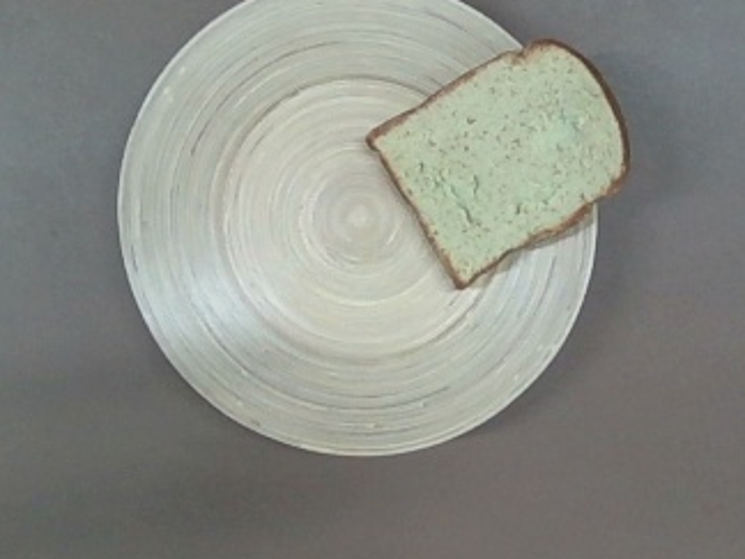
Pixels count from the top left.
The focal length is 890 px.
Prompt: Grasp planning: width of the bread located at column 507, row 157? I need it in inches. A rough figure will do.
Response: Best guess: 5 inches.

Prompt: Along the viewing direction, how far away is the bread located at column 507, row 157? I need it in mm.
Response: 538 millimeters from the camera.

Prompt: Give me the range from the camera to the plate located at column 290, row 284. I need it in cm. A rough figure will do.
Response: Roughly 59 centimeters from the viewpoint.

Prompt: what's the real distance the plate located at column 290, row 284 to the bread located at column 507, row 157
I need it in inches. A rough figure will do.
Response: Around 7 inches.

